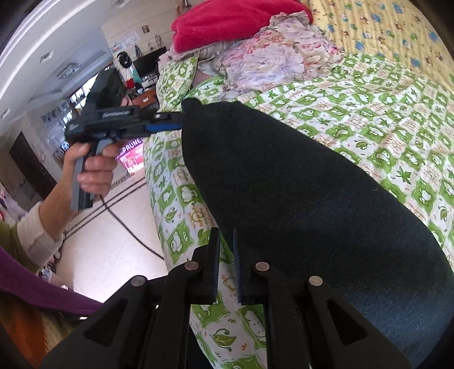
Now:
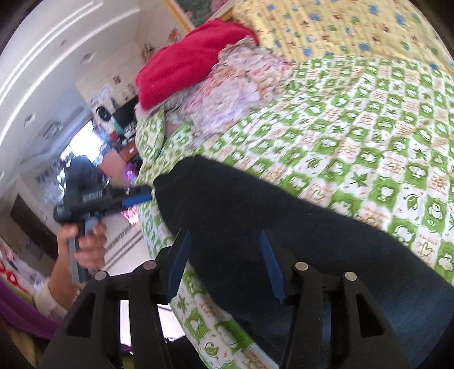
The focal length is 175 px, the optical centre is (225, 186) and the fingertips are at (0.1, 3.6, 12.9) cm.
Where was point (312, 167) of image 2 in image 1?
[360, 148]
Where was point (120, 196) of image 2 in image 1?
[146, 119]
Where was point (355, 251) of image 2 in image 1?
[408, 242]
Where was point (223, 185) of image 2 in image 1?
[265, 137]
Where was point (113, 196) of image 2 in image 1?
[139, 117]
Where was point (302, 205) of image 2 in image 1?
[365, 179]
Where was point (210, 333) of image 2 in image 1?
[228, 317]
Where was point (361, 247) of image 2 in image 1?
[413, 240]
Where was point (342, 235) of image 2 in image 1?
[398, 222]
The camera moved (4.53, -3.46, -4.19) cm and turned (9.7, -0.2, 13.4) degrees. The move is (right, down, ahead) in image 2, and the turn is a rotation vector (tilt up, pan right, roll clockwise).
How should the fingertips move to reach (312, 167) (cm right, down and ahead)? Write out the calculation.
Match in image 1: (360, 148)
Lens distortion: too large to triangulate
Depth ≈ 23.2 cm
Right of the camera ≈ 12.7 cm
Down from the camera ≈ -2.8 cm
From the fingertips = (right, down, depth) − fingertips = (12.7, -2.8, 23.2) − (0.1, 3.6, 12.9) = (12.6, -6.4, 10.3) cm
Between the fingers? no
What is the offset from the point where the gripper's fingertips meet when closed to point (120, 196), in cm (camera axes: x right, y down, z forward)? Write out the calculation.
Match in image 1: (146, 119)
Lens distortion: too large to triangulate
Depth ≈ 22.2 cm
Right of the camera ≈ -15.3 cm
Down from the camera ≈ 1.4 cm
From the fingertips = (right, down, depth) − fingertips = (-15.3, 1.4, 22.2) − (0.1, 3.6, 12.9) = (-15.4, -2.2, 9.3) cm
Between the fingers? no
